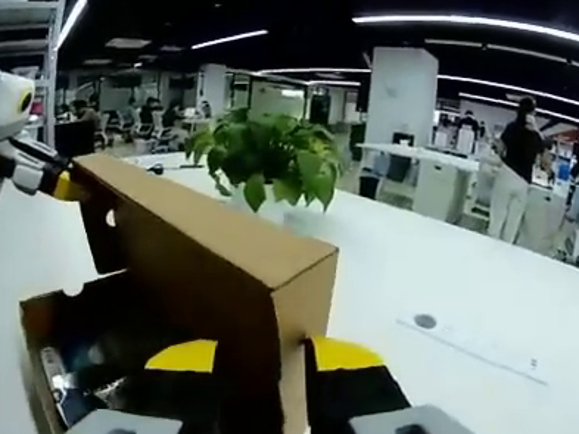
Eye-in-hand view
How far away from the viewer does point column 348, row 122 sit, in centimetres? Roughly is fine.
Approximately 568 centimetres
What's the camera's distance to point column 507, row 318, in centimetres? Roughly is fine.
Approximately 45 centimetres
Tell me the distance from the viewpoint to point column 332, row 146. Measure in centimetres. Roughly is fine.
Approximately 72 centimetres
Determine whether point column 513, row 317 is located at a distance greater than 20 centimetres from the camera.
Yes
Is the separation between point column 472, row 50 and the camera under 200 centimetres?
No
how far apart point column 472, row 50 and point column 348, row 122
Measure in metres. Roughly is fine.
Approximately 2.84 metres
